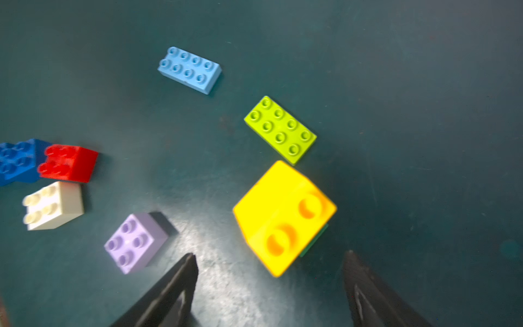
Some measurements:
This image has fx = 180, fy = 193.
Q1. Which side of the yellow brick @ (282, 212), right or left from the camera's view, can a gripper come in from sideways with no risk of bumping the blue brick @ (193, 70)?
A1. right

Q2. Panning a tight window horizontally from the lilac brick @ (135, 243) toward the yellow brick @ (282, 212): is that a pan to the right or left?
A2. right

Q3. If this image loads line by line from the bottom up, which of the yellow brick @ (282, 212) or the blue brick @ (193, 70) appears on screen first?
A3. the yellow brick

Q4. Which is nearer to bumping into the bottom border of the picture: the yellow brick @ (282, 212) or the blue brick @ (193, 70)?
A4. the yellow brick

